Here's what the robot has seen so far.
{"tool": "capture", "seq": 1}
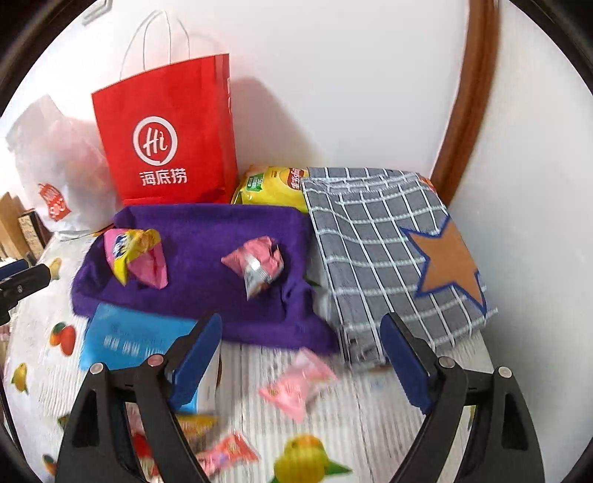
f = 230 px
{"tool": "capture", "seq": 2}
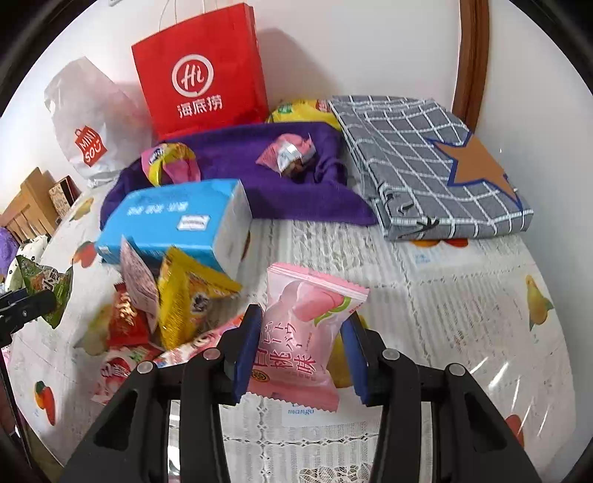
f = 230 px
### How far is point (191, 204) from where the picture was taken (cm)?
It's about 17.7cm away.

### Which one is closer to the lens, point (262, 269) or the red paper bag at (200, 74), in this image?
Point (262, 269) sits closer.

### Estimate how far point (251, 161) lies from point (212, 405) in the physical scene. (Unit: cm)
Just about 32.9cm.

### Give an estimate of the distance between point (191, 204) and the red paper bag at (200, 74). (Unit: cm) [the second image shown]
Looks like 28.7cm.

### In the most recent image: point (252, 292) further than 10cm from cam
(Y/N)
Y

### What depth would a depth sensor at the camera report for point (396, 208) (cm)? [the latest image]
The camera is 19.2cm from point (396, 208).

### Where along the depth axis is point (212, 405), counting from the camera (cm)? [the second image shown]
5.3cm, roughly.

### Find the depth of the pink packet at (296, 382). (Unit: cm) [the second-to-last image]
About 19.4cm.

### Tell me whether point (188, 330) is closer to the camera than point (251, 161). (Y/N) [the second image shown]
Y

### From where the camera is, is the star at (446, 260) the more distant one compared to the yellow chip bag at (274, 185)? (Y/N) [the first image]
N

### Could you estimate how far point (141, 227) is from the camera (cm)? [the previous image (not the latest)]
34.3cm, roughly.

